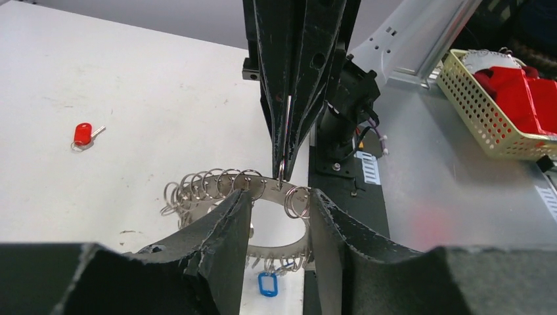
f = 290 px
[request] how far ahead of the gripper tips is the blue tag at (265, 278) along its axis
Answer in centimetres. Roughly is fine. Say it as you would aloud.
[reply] Three centimetres.
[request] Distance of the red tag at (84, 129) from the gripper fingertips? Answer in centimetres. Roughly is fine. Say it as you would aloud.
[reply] Forty-two centimetres.
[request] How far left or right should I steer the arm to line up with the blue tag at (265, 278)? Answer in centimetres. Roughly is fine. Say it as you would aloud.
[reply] Left by two centimetres.
